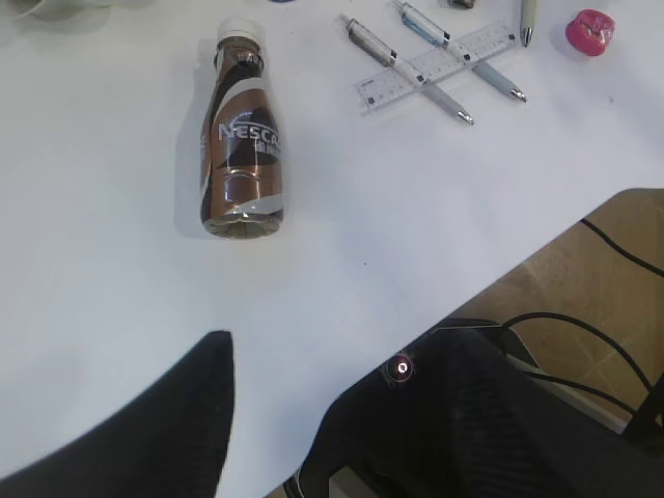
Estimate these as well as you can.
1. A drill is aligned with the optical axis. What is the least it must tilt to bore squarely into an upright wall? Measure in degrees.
75
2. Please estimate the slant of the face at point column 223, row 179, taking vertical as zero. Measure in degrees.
65
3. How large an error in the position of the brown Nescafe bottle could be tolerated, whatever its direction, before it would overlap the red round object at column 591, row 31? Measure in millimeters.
288
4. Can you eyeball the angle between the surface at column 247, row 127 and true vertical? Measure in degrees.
80
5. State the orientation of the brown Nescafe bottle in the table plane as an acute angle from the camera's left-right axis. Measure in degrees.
87
